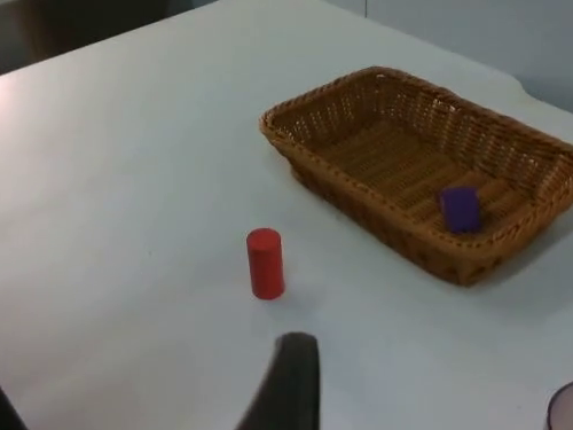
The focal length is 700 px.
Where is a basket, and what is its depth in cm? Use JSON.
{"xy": [379, 139], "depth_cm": 78.7}
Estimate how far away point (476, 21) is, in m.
0.923
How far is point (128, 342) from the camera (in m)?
0.573
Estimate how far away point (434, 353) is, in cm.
55.4
